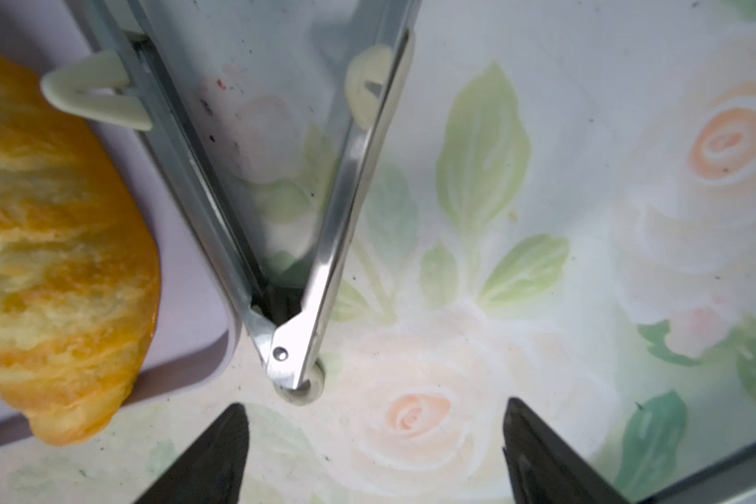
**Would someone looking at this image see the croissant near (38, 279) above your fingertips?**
yes

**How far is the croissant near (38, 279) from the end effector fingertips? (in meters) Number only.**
0.107

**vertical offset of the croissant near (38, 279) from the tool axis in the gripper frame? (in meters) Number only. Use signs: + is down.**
-0.034

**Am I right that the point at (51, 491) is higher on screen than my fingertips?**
no

